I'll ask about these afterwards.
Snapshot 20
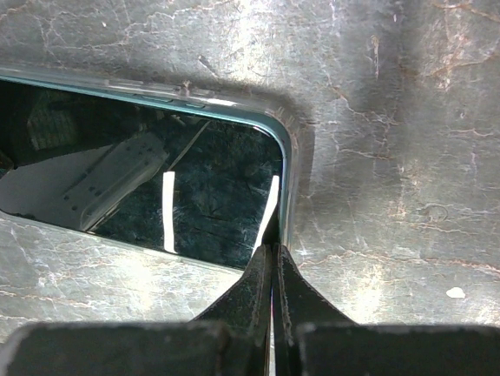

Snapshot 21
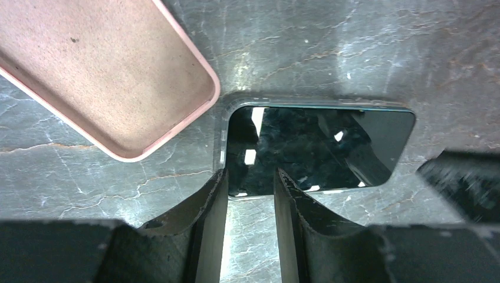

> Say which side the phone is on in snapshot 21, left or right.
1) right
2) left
1
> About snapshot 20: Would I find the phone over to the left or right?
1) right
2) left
2
